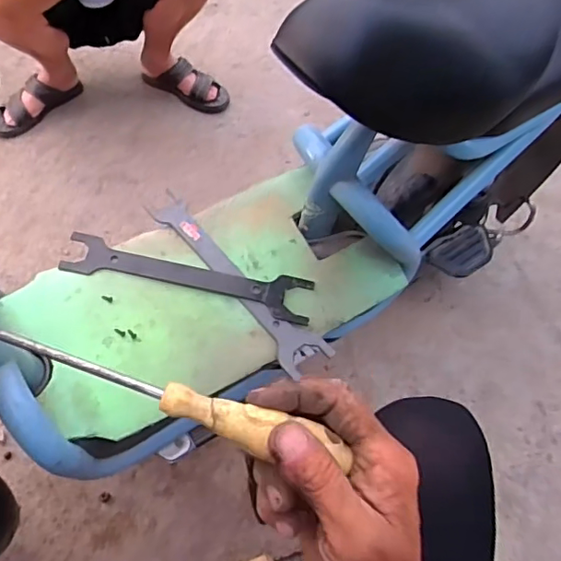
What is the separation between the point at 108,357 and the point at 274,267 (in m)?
0.256

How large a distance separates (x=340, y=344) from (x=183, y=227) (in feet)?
1.365

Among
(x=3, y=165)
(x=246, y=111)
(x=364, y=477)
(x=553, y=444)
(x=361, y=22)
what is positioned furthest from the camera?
(x=246, y=111)

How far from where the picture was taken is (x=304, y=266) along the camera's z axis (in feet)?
2.528

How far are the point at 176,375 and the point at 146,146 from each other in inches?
33.91

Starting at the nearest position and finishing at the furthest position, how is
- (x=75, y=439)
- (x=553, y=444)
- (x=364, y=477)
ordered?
(x=364, y=477)
(x=75, y=439)
(x=553, y=444)

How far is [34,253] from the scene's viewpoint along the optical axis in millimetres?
1153

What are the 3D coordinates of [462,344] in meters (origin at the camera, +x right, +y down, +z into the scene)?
(0.346, 0.123, 1.074)

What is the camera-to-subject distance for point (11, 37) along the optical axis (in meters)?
1.051

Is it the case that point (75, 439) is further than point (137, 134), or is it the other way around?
point (137, 134)

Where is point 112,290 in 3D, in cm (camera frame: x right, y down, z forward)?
(-22.4, 1.3, 71.7)

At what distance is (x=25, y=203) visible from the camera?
122.5 centimetres

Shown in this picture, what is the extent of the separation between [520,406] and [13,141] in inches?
50.74

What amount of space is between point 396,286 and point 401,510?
1.881 feet

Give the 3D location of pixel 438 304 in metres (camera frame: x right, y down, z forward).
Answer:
(0.316, 0.048, 1.125)

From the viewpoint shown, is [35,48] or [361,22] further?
[35,48]

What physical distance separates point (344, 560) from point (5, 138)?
139.4 centimetres

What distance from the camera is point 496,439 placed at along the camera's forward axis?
0.987m

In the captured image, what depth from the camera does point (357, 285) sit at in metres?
0.791

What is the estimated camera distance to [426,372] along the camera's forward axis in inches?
40.56

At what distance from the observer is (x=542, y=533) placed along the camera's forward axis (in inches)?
35.96

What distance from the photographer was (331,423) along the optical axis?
0.953 ft

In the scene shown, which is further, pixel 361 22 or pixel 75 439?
pixel 75 439
